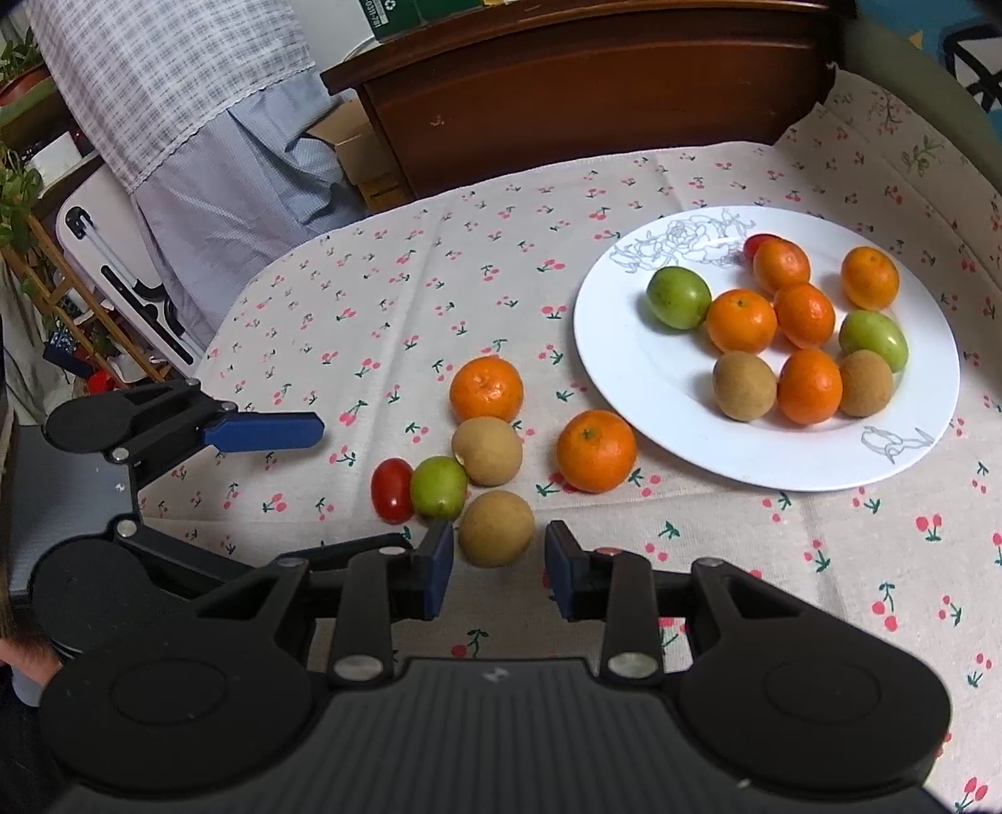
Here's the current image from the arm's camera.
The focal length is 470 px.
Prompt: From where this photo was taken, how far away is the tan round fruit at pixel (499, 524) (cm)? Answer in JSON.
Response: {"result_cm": 16.1}

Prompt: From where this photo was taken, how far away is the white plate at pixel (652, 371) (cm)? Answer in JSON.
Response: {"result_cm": 19.6}

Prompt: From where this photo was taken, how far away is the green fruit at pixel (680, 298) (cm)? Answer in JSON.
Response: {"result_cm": 19.4}

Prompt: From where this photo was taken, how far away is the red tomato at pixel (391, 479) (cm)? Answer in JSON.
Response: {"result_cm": 19.5}

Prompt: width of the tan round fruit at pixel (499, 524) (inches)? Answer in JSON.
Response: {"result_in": 1.0}

